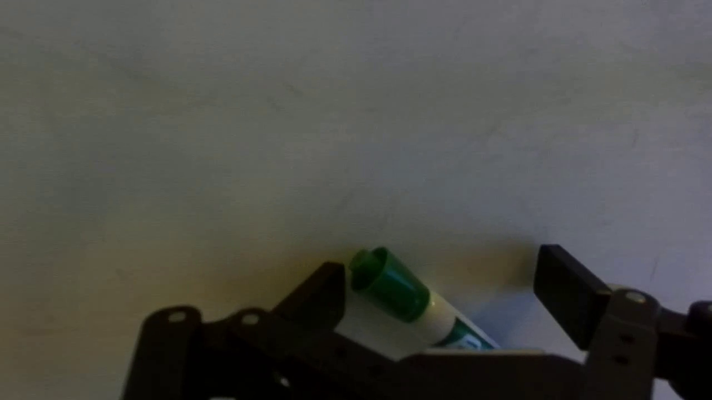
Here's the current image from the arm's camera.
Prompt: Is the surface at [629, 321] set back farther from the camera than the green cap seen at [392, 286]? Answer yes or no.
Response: No.

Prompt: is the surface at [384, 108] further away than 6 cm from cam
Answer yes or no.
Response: Yes.

